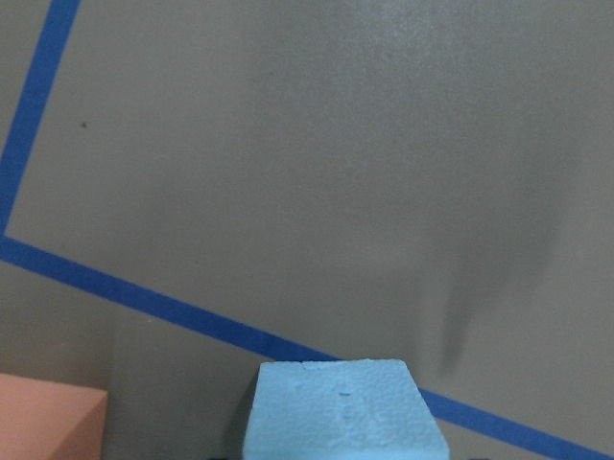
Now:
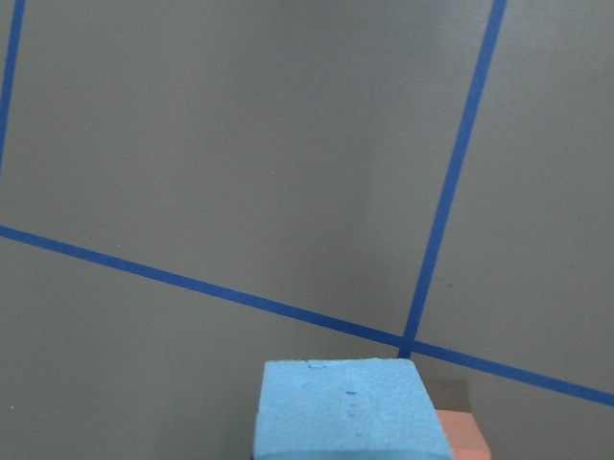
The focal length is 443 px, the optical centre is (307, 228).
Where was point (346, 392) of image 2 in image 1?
moved
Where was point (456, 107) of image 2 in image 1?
out of view
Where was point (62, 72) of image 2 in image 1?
out of view
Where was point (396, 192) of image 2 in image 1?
out of view
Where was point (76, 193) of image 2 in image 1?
out of view
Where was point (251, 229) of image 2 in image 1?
out of view
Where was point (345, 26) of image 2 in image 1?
out of view
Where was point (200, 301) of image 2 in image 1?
out of view
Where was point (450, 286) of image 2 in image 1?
[93, 125]
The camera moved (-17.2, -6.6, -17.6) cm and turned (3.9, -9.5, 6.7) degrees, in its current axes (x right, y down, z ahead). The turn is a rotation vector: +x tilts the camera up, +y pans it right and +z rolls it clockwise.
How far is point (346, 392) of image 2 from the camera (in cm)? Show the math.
Same point in image 1: it moved, so can't triangulate
Depth by eye ≈ 13.4 cm
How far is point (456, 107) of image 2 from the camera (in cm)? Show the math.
Same point in image 1: out of view, so can't triangulate
Depth by eye ≈ 34.8 cm
